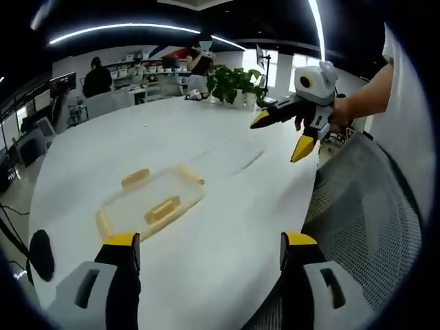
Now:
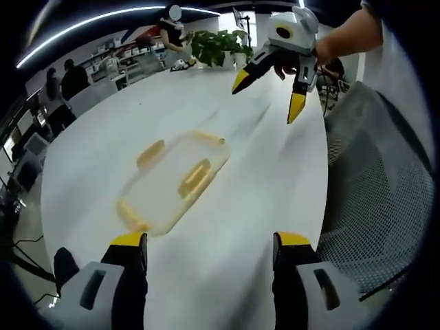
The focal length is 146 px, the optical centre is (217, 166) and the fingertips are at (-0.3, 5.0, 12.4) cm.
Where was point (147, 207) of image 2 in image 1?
[119, 223]
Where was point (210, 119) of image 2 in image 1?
[200, 158]
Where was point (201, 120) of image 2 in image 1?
[192, 157]
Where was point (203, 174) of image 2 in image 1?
[170, 209]
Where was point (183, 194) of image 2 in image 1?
[149, 222]
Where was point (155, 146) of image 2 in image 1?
[140, 172]
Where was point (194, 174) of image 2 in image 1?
[162, 207]
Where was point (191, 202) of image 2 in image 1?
[155, 230]
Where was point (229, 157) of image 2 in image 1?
[203, 197]
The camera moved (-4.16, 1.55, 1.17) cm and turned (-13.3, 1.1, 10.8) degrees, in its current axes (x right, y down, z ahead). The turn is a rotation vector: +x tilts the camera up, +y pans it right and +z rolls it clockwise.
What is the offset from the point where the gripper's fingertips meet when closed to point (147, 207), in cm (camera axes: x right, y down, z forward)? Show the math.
Same point in image 1: (119, 223)
Lens distortion: too large to triangulate
Depth by eye ≈ 18.0 cm
Right of the camera ≈ -9.6 cm
Down from the camera ≈ 5.6 cm
From the fingertips = (right, down, depth) - fingertips = (-9.6, 5.6, 18.0) - (-0.3, 5.0, 12.4) = (-9.3, 0.6, 5.6) cm
Between the fingers? no
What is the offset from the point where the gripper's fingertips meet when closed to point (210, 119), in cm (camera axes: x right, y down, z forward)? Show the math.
Same point in image 1: (200, 158)
Lens distortion: small
Without the rotation = (200, 158) rotated by (13.3, -1.1, -10.8) degrees = (192, 127)
Disparity in x = 192 - 210 = -18 px
Pixels from centre = 192 - 217 = -25 px
Depth = (focal length * move right - pixels from centre * move ahead) / disparity = (146 * (-4.16) - (-25) * 1.17) / (-18) = (-607.36 - (-29.25)) / (-18) = -578.11 / (-18) = 32.1 cm
Right of the camera ≈ -1.5 cm
Down from the camera ≈ -10.6 cm
From the fingertips = (right, down, depth) - fingertips = (-1.5, -10.6, 32.1) - (-0.3, 5.0, 12.4) = (-1.2, -15.6, 19.7) cm
Between the fingers? no
